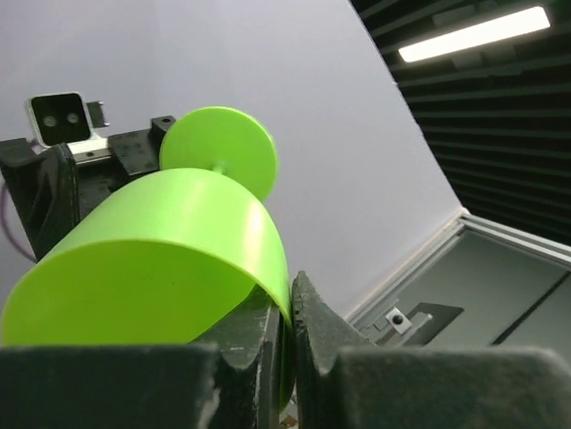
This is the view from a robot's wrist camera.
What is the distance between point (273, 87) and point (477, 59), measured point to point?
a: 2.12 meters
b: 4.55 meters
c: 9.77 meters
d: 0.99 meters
a: 2.12 meters

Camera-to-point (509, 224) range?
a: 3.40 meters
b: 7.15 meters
a: 3.40 meters

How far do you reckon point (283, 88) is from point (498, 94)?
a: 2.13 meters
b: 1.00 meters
a: 2.13 meters

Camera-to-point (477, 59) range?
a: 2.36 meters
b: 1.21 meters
a: 2.36 meters

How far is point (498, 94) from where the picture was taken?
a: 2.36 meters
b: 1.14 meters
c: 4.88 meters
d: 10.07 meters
a: 2.36 meters

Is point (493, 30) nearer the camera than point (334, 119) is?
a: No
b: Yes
a: No

